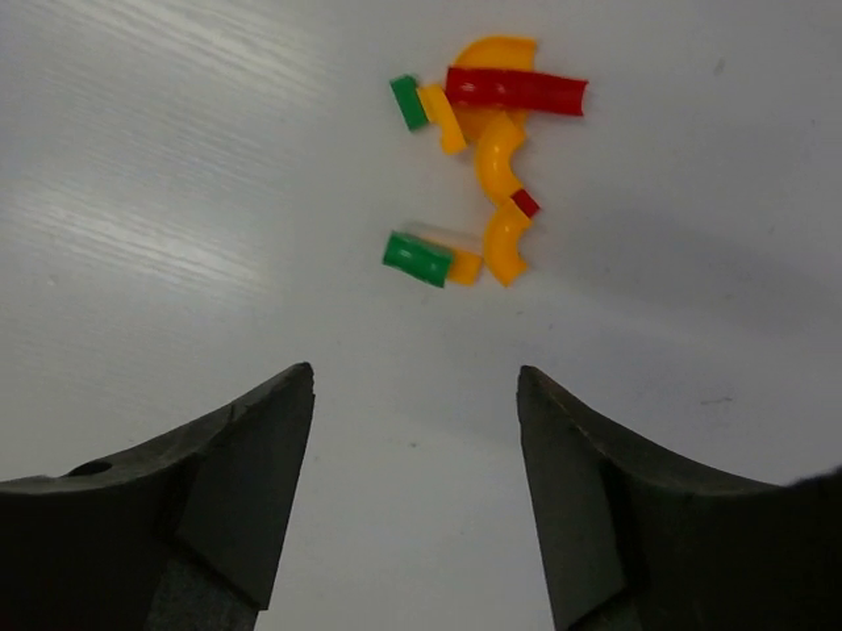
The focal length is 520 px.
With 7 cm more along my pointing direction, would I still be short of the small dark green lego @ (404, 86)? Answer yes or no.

Yes.

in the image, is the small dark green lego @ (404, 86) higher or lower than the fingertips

Higher.

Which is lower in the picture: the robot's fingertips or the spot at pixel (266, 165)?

The robot's fingertips.

